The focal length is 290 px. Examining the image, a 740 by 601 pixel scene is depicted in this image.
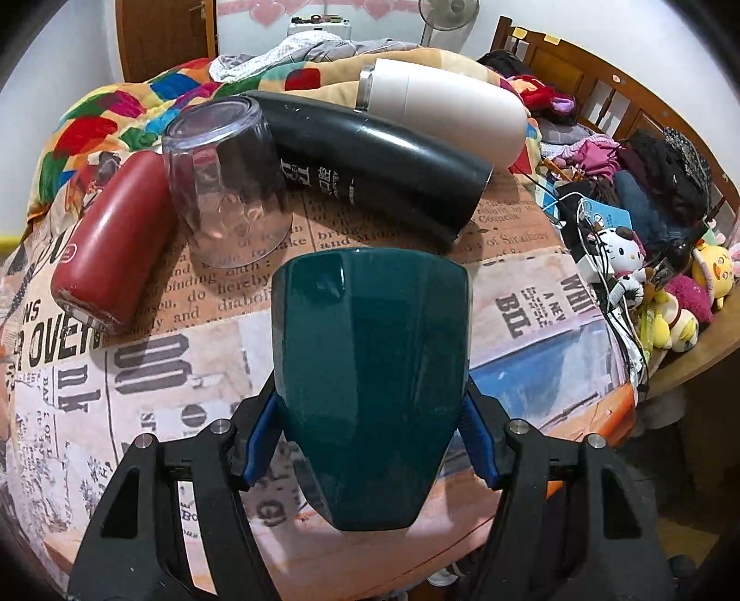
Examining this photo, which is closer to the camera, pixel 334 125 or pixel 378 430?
pixel 378 430

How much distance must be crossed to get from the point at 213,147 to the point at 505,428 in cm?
15.5

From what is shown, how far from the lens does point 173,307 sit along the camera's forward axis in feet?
0.458

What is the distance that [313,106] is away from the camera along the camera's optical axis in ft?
0.496

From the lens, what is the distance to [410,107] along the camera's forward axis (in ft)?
0.560

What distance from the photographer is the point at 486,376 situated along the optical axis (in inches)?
5.62

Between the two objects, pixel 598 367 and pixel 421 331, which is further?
pixel 598 367

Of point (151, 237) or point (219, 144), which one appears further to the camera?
point (151, 237)

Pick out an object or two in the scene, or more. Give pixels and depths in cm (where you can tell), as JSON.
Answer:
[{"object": "dark green cup", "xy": [370, 384], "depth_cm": 7.4}, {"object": "clear glass", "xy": [227, 184]}, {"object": "table", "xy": [532, 295], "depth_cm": 17.3}, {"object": "red bottle", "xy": [111, 240]}, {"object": "black flask", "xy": [379, 161], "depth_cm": 14.1}, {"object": "white flask", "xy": [444, 106], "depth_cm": 16.9}]

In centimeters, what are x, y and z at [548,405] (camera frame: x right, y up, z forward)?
(10.6, -6.4, 13.6)

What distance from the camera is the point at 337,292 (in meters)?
0.074

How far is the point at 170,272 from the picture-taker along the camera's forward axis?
0.494 ft

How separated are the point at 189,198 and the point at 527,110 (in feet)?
2.757

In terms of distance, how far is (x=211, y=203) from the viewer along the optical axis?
12.1cm

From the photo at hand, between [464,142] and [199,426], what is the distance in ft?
0.835

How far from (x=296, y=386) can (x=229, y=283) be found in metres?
0.100

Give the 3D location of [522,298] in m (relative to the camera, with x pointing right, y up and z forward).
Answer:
(0.101, 0.000, 0.171)

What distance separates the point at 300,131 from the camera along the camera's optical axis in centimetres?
14.7
